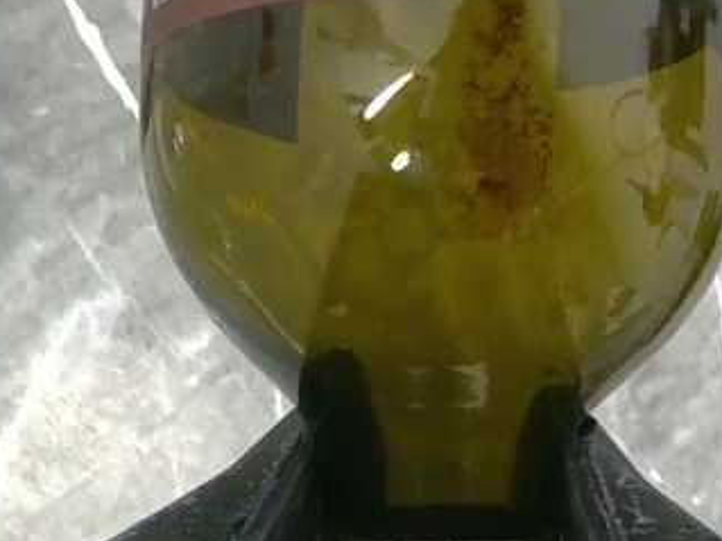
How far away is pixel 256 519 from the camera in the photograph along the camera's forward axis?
0.096m

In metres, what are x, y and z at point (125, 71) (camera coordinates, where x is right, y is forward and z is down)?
(-0.072, 0.319, -0.062)

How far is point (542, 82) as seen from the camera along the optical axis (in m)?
0.099

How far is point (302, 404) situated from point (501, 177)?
39 mm

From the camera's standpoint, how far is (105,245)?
314 mm

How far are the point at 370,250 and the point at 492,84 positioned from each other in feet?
0.069

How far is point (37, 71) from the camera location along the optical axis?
1.035 feet

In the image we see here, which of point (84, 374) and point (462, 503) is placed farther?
point (84, 374)

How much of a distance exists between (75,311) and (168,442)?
4.9 centimetres

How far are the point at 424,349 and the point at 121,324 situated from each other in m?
0.222

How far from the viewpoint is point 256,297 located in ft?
0.368

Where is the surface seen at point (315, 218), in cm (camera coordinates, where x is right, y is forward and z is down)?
(-0.4, 10.4, -0.5)

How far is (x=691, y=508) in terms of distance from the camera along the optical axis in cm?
33.0

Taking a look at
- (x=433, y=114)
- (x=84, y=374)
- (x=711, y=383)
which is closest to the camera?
(x=433, y=114)

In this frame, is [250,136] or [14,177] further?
[14,177]

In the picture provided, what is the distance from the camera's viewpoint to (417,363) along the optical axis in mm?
107

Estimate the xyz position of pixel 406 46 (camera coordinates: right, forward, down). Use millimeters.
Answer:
(5, 98, -22)

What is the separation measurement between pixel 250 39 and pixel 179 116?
0.014 metres

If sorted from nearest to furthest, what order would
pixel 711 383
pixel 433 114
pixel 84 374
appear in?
pixel 433 114 → pixel 84 374 → pixel 711 383

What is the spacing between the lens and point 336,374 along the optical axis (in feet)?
0.365

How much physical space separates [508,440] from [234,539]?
0.034 metres

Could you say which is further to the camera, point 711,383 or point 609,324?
point 711,383

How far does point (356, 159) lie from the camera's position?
0.101m
